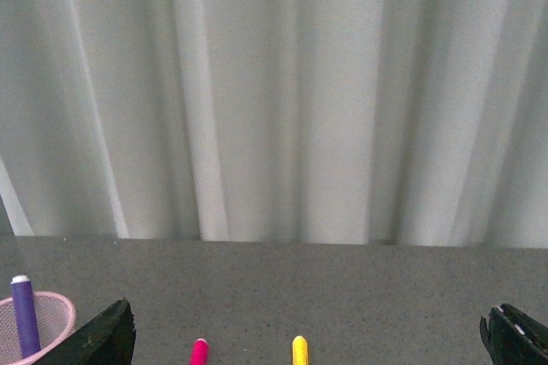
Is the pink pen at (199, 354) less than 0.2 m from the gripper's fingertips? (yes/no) No.
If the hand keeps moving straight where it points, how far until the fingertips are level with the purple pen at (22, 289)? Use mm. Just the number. 208
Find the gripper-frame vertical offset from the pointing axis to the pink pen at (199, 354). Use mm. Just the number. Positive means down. 270
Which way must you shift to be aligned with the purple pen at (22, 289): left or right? left
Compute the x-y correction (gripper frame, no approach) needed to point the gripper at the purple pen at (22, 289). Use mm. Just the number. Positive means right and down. [-218, 165]
